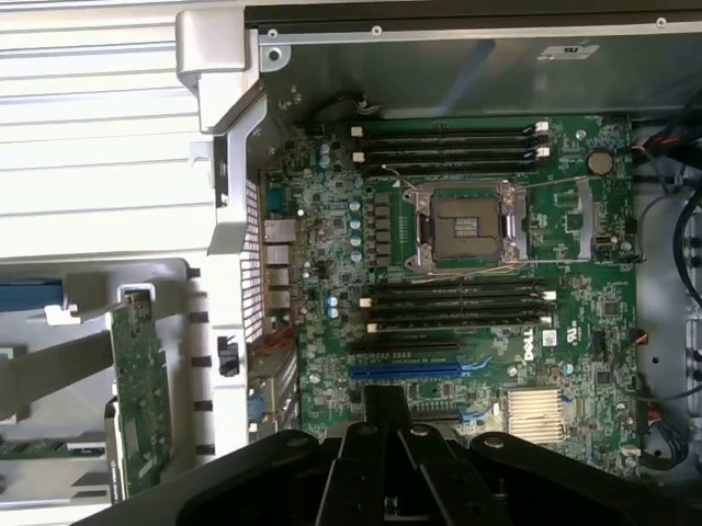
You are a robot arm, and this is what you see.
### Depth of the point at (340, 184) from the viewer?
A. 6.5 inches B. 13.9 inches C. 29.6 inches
B

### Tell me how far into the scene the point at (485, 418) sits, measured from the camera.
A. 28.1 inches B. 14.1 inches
B

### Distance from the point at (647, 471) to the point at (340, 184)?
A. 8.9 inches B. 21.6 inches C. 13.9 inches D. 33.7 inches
C

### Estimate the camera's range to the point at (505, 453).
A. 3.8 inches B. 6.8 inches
A

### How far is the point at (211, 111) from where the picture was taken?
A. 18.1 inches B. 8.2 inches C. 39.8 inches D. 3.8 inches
B

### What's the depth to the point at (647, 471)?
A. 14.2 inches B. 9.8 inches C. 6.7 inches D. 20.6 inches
A

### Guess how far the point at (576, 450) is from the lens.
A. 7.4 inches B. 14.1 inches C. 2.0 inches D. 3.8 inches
B

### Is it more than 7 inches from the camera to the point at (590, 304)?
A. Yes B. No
A

